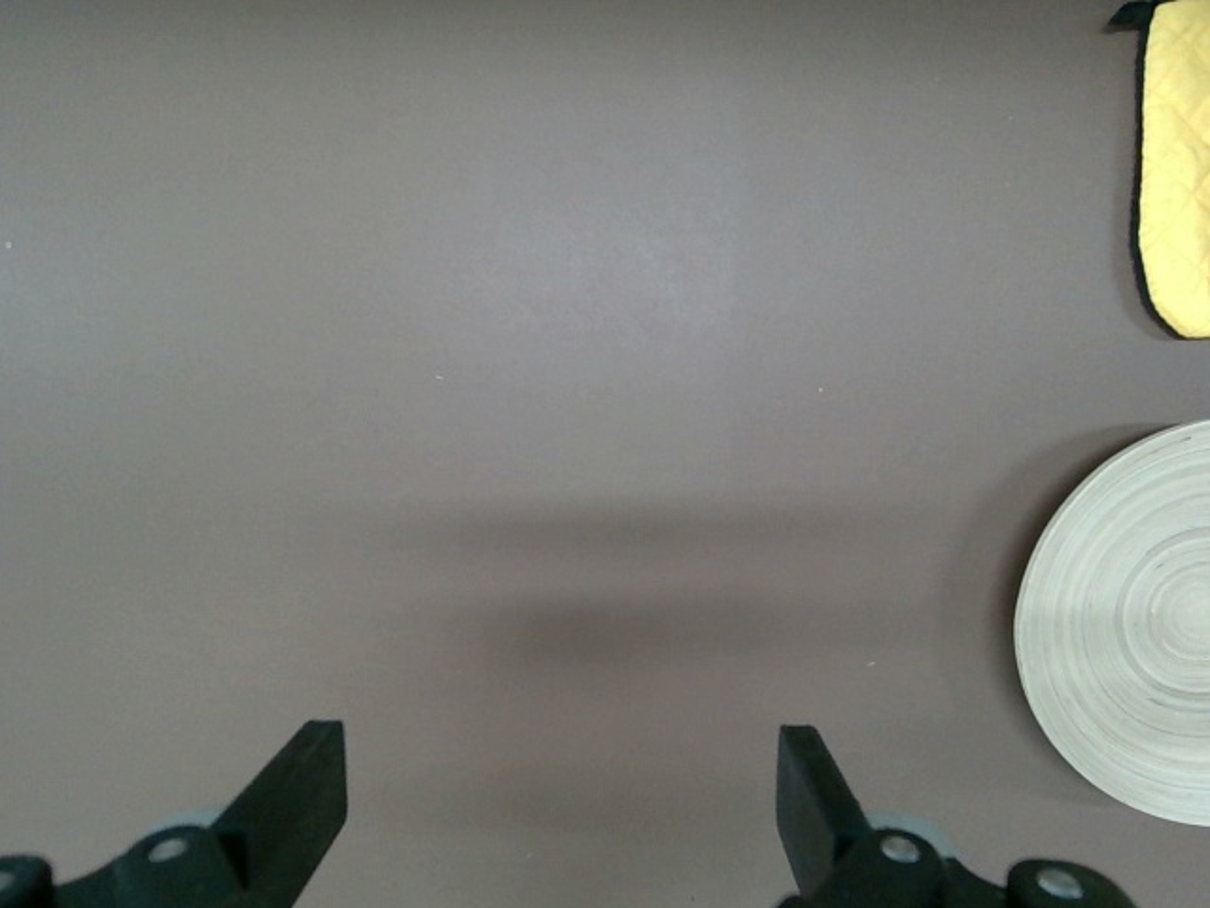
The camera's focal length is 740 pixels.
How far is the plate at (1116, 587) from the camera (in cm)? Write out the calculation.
Actual span ~ 25.4 cm
Edges: (1112, 458), (1112, 795)
Apparent span = 795 - 458 = 337 px
Depth = focal length * actual span / apparent span = 740 * 25.4 / 337 = 55.8 cm
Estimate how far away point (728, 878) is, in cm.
58.2
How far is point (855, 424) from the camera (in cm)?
53.4
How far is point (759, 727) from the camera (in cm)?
56.5
